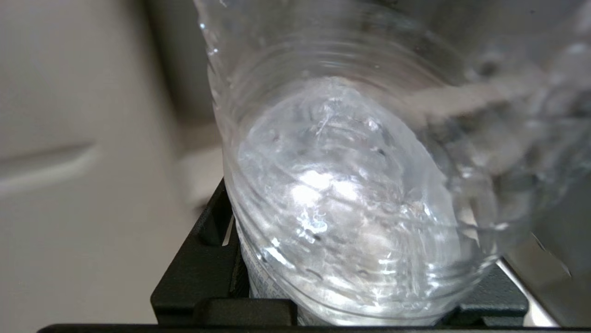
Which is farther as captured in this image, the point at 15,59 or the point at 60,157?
the point at 60,157

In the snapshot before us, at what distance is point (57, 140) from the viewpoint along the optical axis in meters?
0.199

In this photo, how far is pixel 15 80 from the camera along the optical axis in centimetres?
16.1

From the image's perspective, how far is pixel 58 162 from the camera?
213 millimetres

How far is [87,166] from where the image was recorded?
0.223m

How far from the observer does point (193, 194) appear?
0.362m

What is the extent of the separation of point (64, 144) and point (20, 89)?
1.85 inches

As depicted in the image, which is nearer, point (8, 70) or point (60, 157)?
point (8, 70)

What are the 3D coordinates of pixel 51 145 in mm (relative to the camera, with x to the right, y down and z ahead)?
(-168, -16, 200)

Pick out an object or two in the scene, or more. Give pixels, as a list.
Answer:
- clear bottle (350, 203)

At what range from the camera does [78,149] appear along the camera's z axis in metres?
0.209

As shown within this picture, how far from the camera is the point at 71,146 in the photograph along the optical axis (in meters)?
0.206

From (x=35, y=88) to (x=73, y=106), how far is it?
0.021 meters

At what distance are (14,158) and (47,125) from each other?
0.129 ft

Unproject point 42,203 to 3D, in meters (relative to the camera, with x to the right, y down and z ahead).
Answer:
(-0.197, 0.027, 0.226)

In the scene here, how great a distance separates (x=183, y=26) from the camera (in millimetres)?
295

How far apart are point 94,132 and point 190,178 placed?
0.567 ft
